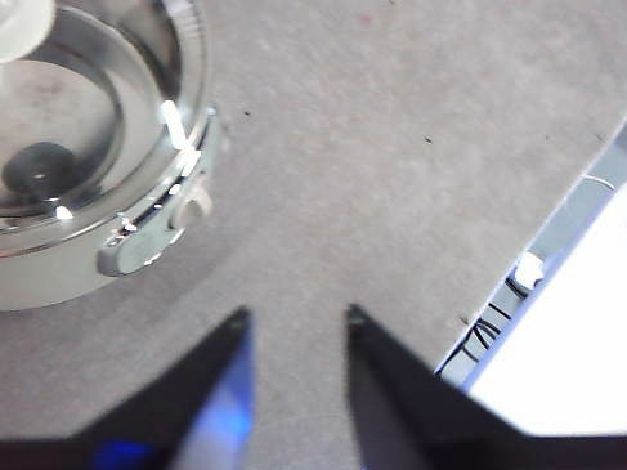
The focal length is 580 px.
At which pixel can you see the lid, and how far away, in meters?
(121, 37), 0.412 meters

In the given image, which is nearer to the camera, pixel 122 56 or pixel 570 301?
pixel 122 56

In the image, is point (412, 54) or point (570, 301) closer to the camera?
point (570, 301)

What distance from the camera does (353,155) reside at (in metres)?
0.496

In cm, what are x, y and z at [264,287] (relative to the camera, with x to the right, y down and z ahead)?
(-3.7, 4.0, 44.2)

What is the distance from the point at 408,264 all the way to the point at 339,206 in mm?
73

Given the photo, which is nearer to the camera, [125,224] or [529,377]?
[125,224]

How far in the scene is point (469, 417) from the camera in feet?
0.277

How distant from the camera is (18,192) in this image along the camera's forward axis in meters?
0.387

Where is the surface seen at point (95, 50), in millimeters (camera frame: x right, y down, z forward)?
(-159, -135, 420)

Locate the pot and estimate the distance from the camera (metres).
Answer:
(70, 272), 0.325 metres

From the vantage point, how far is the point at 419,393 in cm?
9.1

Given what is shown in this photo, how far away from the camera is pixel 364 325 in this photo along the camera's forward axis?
11.6cm

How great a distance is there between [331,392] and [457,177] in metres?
0.216

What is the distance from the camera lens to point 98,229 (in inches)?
11.82

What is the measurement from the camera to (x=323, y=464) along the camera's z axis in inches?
16.39

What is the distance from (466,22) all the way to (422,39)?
5.5 cm

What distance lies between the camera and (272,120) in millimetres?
485

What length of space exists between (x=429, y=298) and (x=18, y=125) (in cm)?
33.4
